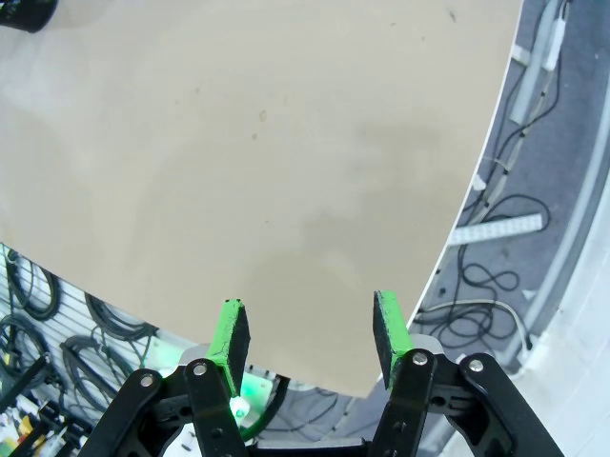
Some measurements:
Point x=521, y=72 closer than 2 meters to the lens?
Yes.
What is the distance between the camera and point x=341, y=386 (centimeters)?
Approximately 40.7 centimeters.
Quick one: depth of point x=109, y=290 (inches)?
16.0 inches from the camera.
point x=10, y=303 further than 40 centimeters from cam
Yes.
